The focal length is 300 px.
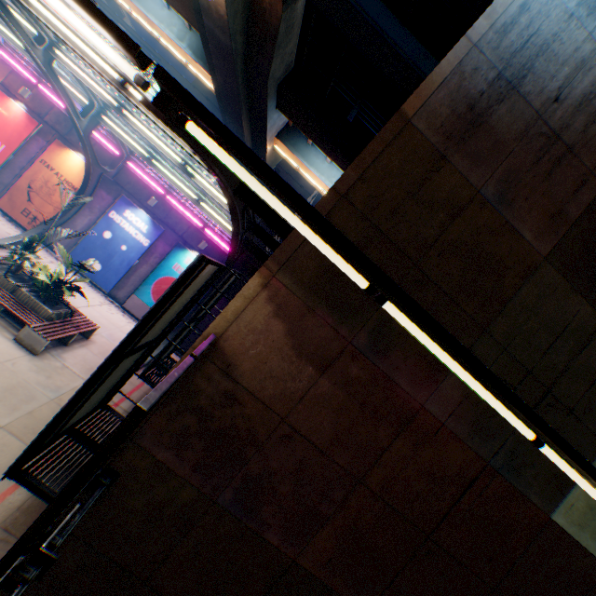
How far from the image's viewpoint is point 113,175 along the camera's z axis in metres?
14.2

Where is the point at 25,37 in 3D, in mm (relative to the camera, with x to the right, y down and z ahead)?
(-7073, -6759, 7738)

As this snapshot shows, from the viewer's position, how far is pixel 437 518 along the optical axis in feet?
15.4

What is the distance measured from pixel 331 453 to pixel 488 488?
8.78 ft

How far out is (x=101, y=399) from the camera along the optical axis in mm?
6453

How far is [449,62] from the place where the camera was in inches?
173

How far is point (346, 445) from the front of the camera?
4484 millimetres

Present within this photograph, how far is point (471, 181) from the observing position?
4.50m

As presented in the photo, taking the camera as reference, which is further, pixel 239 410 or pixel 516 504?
pixel 516 504

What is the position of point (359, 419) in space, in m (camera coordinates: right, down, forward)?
(0.93, 1.83, 4.49)

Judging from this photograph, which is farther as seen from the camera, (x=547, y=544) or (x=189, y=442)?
(x=547, y=544)

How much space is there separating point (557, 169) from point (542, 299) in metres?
2.03

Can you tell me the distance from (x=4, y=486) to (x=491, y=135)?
10134 millimetres

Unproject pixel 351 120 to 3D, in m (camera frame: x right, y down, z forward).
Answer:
(2.76, -9.14, 15.35)

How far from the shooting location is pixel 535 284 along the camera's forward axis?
4.70 meters

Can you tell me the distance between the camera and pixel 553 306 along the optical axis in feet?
15.6

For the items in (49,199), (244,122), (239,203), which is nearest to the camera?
(239,203)

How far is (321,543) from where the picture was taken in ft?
14.8

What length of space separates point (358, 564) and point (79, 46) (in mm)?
9695

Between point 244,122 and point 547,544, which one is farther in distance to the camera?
point 244,122

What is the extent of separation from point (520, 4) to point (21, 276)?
45.7 feet

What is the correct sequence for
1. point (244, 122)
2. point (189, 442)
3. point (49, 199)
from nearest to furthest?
point (189, 442) < point (49, 199) < point (244, 122)

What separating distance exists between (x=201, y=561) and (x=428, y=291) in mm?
5171
